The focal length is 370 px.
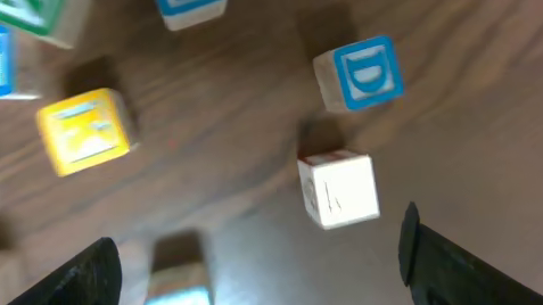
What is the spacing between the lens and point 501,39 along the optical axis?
0.741 feet

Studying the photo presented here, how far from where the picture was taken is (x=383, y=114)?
0.703 feet

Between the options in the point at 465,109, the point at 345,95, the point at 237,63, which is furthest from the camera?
the point at 465,109

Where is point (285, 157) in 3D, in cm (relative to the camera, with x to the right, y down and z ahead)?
(0.7, 0.3, 20.4)

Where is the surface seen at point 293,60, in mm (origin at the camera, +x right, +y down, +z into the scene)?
(12, -50, 200)

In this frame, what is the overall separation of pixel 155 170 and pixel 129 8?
0.083m

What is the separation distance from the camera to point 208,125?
194mm

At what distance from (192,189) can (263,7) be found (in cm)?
10.4

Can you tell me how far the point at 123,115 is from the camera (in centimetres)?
17.0

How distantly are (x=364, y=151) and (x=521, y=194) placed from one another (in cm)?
11.0

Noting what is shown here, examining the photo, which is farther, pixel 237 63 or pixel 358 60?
pixel 237 63

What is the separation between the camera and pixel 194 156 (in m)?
0.194

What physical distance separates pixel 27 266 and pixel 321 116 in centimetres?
17.1

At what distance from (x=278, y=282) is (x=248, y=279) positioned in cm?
1.7

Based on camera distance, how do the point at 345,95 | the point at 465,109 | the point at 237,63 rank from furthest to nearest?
the point at 465,109, the point at 237,63, the point at 345,95

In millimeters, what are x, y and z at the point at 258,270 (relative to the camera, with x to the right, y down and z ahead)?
(-7, 65, 208)

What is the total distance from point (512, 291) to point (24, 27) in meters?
0.178

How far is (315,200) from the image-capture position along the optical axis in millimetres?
182

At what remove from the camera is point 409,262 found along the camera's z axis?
96mm

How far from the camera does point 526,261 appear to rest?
24.4 centimetres

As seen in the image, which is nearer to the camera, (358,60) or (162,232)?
(358,60)

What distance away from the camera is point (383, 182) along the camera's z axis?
21.8cm

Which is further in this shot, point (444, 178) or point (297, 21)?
point (444, 178)
